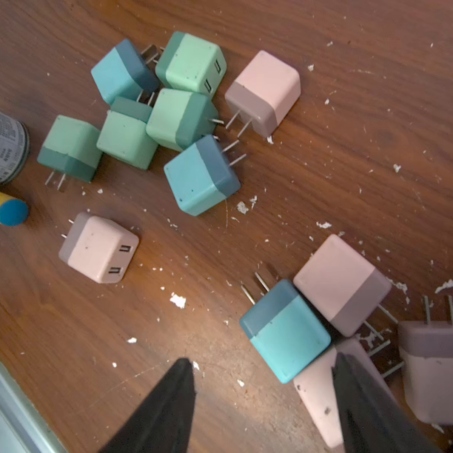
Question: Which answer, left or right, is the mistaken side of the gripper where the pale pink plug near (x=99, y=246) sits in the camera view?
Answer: right

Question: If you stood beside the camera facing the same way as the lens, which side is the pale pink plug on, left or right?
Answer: left

